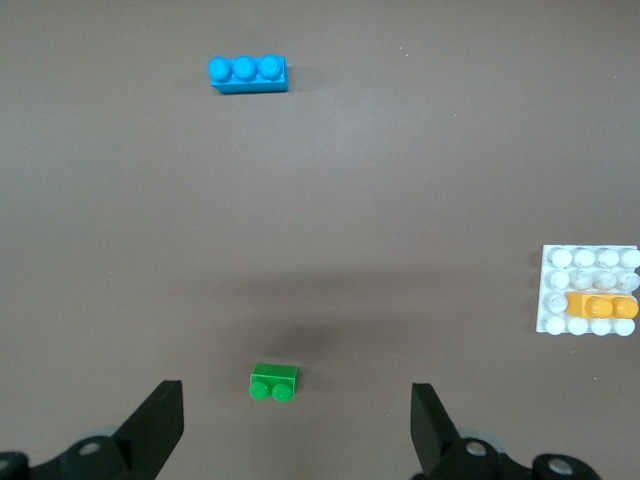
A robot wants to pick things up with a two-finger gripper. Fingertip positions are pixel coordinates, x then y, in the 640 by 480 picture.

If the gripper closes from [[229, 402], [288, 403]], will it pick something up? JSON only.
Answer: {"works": false, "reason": "misses"}

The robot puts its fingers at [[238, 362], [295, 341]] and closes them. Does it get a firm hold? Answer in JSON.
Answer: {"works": false, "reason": "misses"}

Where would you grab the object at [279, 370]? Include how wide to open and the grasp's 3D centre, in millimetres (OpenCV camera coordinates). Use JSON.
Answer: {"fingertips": [[245, 384], [305, 381]], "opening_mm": 87, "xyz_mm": [-68, 198, 551]}

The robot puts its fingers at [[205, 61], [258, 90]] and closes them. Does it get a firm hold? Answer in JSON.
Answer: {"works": false, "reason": "slips"}

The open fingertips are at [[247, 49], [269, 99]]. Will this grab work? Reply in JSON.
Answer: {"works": true}

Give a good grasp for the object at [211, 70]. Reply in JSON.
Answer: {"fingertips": [[247, 52], [255, 99]]}

